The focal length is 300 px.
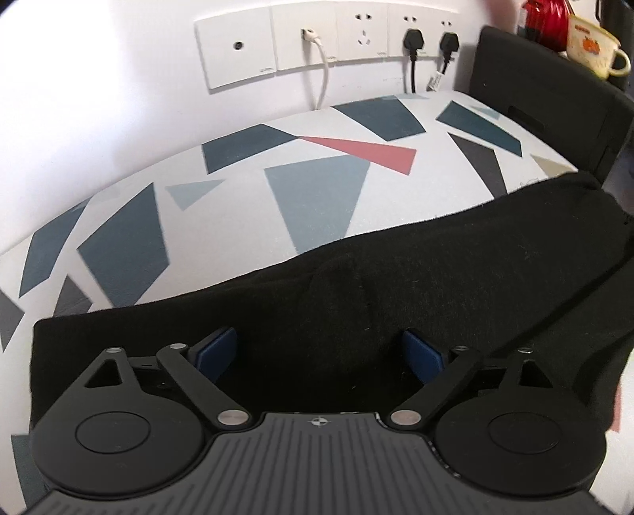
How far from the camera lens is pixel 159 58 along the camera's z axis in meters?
0.23

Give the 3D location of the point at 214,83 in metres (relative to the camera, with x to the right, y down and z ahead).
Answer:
(-0.118, -0.204, 0.279)

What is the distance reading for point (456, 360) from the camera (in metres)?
0.09

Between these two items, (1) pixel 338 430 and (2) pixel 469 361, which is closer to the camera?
(1) pixel 338 430

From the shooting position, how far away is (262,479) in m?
0.04

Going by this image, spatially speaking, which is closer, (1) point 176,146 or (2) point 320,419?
(2) point 320,419

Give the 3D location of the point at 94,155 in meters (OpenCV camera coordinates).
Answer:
(-0.263, -0.124, 0.257)

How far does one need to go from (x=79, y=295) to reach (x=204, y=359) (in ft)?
0.61

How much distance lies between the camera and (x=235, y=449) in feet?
0.16

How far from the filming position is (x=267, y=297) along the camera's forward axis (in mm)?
144

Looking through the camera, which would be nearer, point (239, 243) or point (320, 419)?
point (320, 419)

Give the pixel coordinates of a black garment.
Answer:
(396,285)

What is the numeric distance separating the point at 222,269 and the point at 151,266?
64mm

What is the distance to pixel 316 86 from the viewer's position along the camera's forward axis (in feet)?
1.12

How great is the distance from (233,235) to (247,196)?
0.05 m

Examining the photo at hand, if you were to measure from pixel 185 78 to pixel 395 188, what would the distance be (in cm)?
25.7

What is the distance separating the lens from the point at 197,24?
218 mm

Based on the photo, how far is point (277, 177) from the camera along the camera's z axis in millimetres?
264
